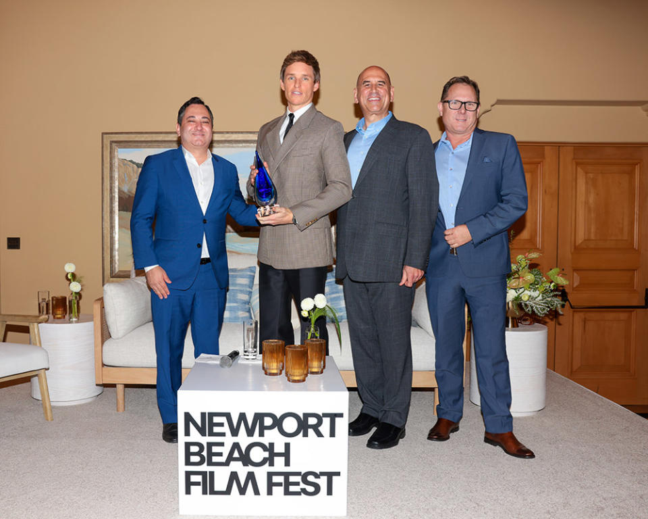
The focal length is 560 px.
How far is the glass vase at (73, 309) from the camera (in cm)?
358.8
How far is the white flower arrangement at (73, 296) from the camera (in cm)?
365.4
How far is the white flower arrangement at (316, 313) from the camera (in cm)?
238.3
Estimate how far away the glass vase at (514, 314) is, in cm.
343.2
